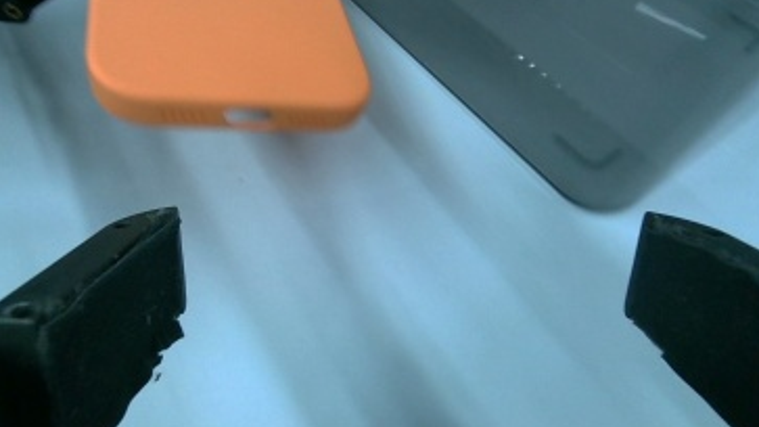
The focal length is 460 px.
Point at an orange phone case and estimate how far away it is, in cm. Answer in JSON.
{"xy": [222, 47], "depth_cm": 12.6}
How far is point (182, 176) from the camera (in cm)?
19.8
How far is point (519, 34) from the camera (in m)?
0.226
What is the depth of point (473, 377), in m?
0.151
